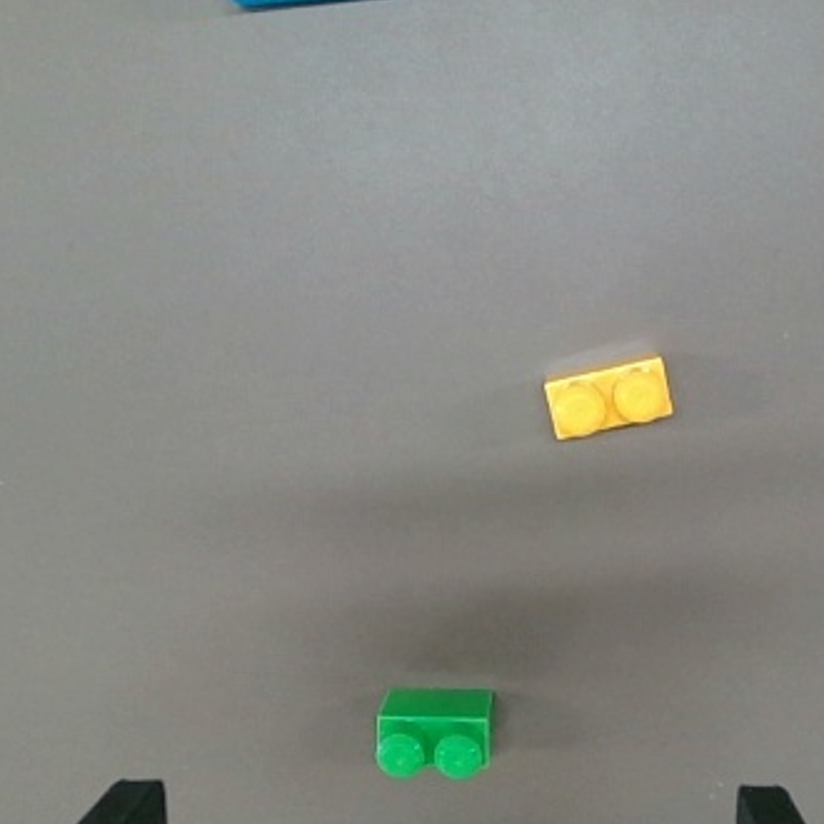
If you average the pixel positions of the green two-stud brick near 440,730 and the yellow block near 618,395, is the result to the left or right of the yellow block near 618,395? Answer: left
In photo terms, if a rope tied to the yellow block near 618,395 is pulled rightwards, does the yellow block near 618,395 move away from the centre or toward the centre? Answer: away from the centre
